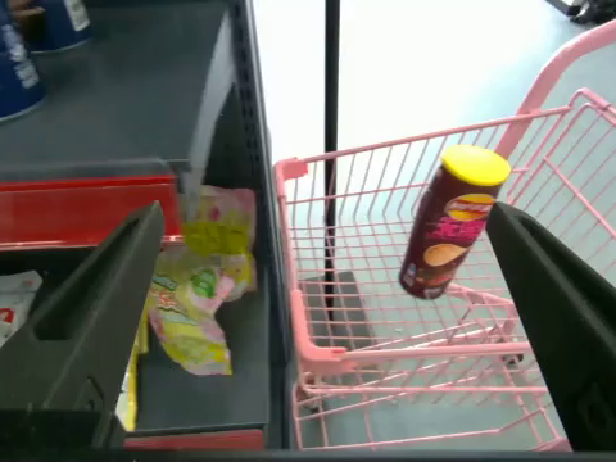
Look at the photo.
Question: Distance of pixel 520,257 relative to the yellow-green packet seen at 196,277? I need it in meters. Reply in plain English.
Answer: That's roughly 0.428 meters.

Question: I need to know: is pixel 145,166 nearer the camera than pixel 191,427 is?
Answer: Yes.

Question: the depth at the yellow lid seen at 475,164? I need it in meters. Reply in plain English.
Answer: The depth is 0.436 meters.

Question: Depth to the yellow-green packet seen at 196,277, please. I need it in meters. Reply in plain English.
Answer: About 0.492 meters from the camera.

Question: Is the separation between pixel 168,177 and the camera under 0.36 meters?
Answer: Yes.

